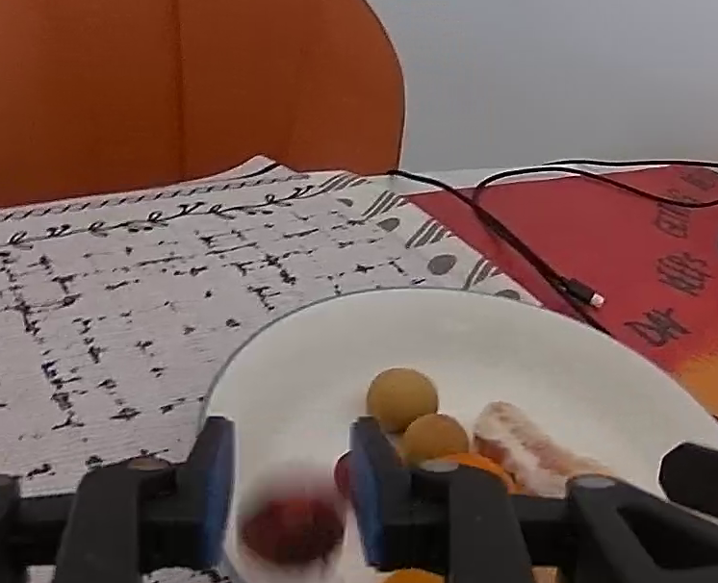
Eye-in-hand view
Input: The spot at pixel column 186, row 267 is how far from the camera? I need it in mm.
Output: Roughly 351 mm from the viewpoint.
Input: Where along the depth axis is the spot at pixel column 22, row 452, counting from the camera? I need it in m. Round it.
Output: 0.23 m, roughly.
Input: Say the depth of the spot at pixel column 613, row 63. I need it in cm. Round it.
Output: Estimated at 86 cm.
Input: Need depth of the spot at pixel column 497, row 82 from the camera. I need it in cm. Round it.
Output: Around 102 cm.
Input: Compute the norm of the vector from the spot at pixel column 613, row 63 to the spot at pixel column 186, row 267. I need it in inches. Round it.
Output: Around 28 in.
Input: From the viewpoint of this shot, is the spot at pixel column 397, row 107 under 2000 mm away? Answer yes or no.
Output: yes
